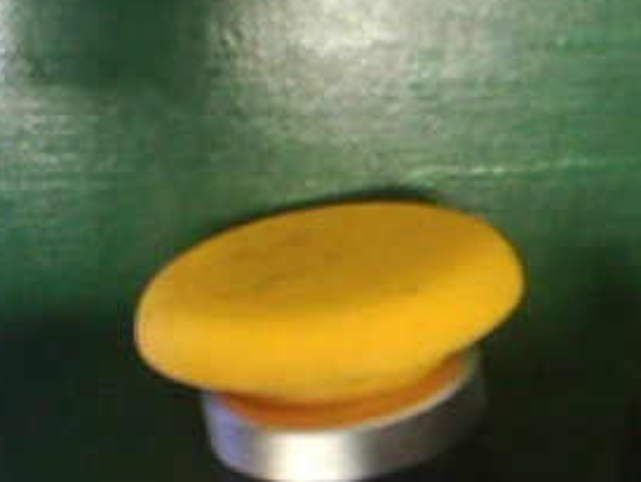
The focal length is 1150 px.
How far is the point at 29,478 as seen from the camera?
0.473ft

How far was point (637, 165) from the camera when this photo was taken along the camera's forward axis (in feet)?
0.47

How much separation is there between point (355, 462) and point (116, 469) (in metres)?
0.04

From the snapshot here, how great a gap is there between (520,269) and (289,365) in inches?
1.27

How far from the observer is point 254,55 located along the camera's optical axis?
134mm

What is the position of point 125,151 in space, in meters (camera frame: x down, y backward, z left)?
(-0.011, -0.135, 0.023)

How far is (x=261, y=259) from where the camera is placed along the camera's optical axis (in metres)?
0.13

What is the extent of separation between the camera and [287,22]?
5.26 inches

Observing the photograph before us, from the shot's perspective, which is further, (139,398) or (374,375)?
(139,398)

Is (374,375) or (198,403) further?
(198,403)

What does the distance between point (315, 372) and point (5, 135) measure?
4.7cm

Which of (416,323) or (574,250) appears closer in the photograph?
(416,323)

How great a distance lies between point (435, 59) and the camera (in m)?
0.14

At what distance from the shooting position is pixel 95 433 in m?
0.14

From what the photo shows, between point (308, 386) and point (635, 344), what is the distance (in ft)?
0.16

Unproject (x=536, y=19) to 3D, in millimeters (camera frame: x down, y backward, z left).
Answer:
(-26, -137, -25)

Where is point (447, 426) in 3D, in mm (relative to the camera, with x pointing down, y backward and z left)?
(20, -125, -13)

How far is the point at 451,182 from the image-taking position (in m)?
0.14

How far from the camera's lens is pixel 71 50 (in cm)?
13.2

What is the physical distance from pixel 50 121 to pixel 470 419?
0.06 metres

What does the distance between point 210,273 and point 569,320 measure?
1.81 inches
